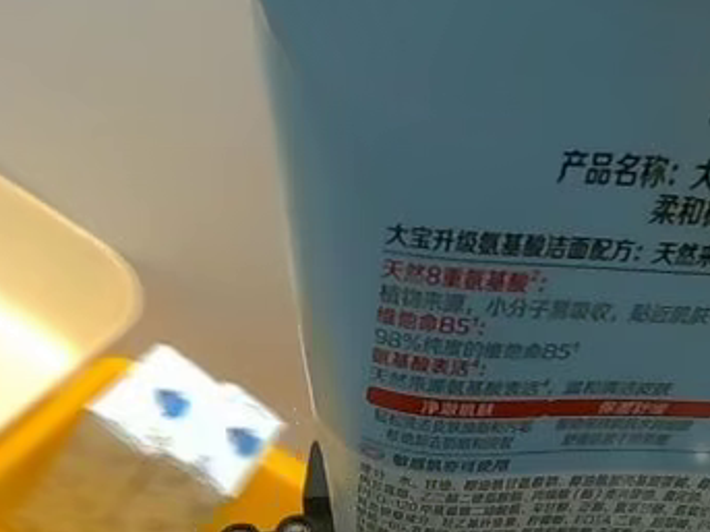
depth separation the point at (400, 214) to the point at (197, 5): 34 centimetres.
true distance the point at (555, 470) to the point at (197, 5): 36 centimetres.
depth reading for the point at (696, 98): 5 centimetres.
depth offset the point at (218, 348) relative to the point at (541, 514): 38 centimetres.
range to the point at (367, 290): 7 centimetres.
